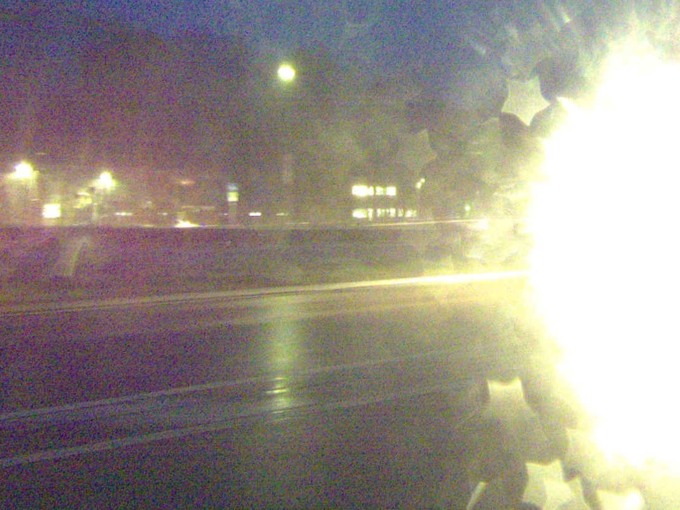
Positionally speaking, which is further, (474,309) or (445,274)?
(445,274)

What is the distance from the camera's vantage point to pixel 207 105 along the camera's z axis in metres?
53.7

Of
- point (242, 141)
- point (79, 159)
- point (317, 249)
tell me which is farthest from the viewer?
point (242, 141)

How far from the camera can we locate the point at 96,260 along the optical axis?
11174 mm

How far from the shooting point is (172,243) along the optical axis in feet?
49.6

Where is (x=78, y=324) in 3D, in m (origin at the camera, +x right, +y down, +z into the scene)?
(-4.33, 1.10, 10.38)

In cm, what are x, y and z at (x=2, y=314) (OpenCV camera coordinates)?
(-474, 80, 884)

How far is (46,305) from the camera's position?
9520 millimetres

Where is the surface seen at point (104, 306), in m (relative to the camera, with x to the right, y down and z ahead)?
(-3.77, 0.79, 10.01)

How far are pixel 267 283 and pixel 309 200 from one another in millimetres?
40341

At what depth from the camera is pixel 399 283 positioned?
12784 mm

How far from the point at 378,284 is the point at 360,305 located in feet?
9.63

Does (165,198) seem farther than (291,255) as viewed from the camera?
Yes

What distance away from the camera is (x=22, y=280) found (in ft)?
33.8

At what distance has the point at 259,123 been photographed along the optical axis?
61.9 metres

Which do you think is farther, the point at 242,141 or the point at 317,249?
the point at 242,141

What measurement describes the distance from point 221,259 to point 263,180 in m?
37.7

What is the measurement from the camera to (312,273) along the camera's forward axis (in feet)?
41.2

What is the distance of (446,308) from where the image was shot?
9.64m

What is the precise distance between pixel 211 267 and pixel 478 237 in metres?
10.3

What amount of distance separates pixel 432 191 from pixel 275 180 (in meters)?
22.2

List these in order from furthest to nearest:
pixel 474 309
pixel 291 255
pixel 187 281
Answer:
pixel 291 255 → pixel 187 281 → pixel 474 309

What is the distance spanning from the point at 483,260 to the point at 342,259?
3.98m
